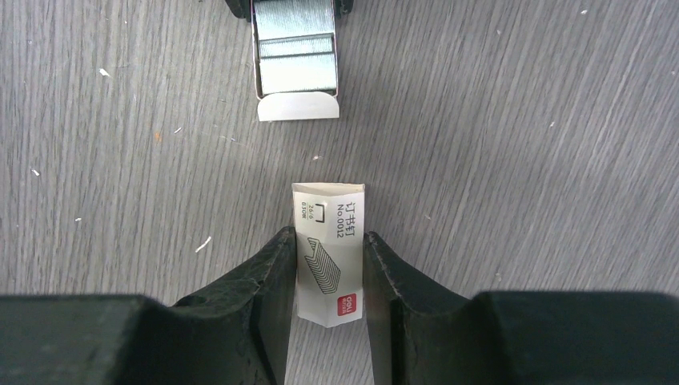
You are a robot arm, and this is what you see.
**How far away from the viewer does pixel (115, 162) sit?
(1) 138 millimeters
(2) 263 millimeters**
1

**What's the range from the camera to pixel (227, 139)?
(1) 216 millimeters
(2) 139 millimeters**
2

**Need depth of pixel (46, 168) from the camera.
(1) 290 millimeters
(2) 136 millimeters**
2

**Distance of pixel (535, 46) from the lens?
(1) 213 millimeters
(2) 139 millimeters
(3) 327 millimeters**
2

